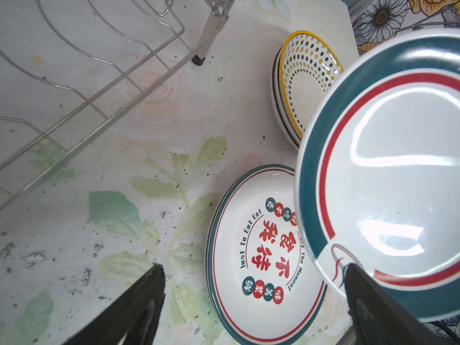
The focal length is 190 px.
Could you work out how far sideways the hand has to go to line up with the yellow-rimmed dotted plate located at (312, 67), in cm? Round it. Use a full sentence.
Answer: The lateral move that lines the hand up with the yellow-rimmed dotted plate located at (312, 67) is 10 cm right.
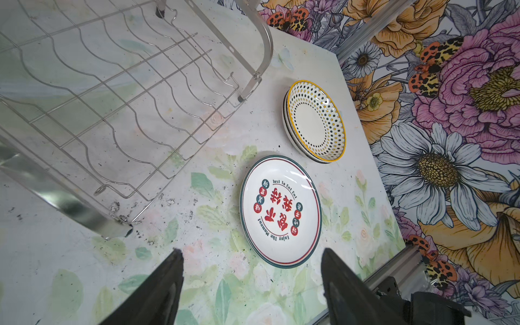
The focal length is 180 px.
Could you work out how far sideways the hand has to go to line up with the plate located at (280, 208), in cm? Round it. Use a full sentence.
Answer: The lateral move that lines the hand up with the plate located at (280, 208) is 5 cm right.
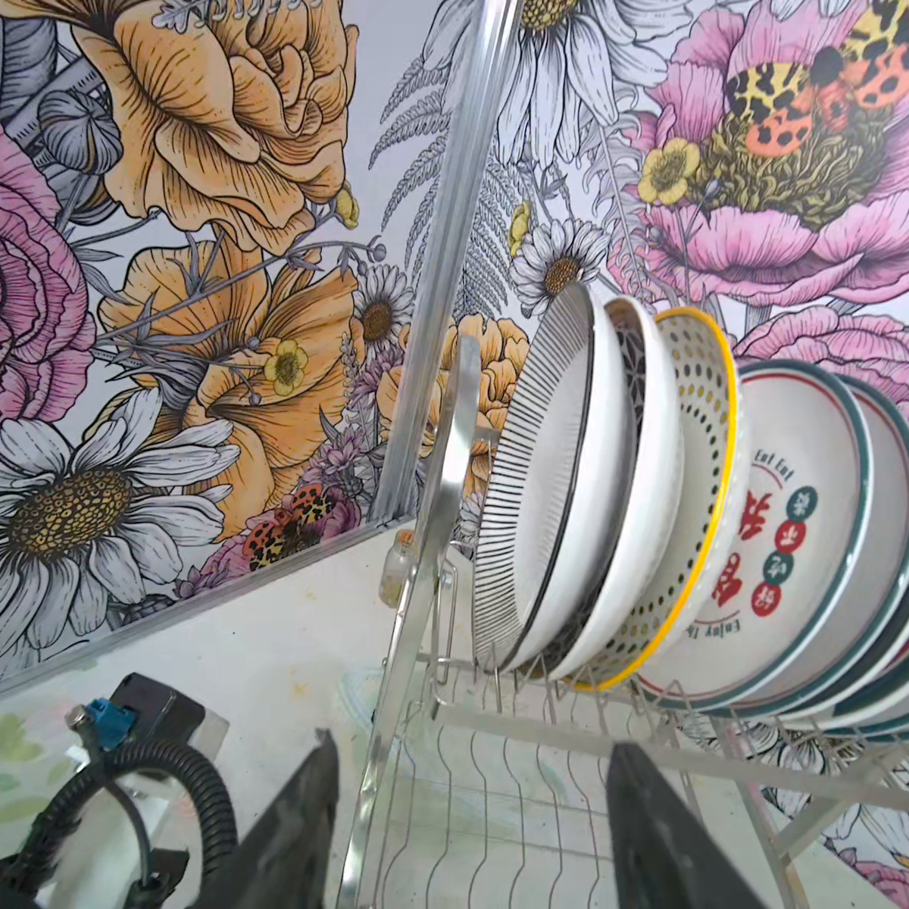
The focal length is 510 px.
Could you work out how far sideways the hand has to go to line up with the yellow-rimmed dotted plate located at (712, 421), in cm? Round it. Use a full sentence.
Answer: The lateral move that lines the hand up with the yellow-rimmed dotted plate located at (712, 421) is 10 cm right.
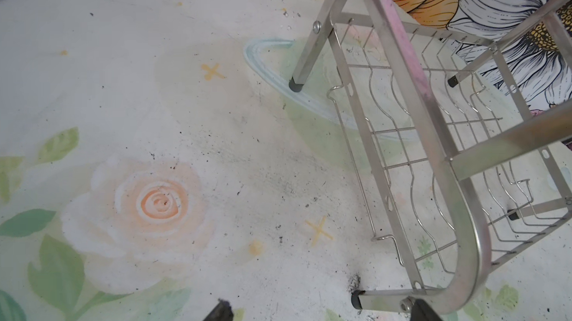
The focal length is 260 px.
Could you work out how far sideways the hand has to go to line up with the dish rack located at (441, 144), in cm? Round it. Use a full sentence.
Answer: The lateral move that lines the hand up with the dish rack located at (441, 144) is 6 cm right.
